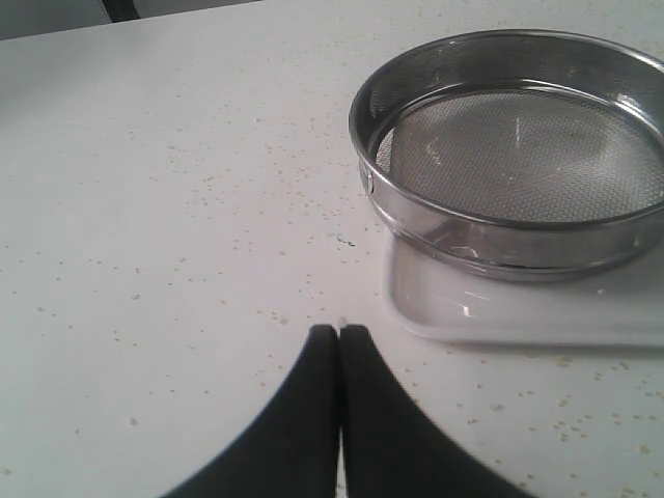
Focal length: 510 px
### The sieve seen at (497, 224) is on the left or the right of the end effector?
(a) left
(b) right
(b) right

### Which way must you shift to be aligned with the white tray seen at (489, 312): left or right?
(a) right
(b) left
(a) right

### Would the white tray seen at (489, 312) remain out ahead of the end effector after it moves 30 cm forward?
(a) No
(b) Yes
(a) No

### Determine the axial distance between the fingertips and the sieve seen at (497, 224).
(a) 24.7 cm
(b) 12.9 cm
(b) 12.9 cm

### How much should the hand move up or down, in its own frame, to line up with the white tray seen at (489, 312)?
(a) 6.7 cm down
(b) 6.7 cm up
(a) 6.7 cm down

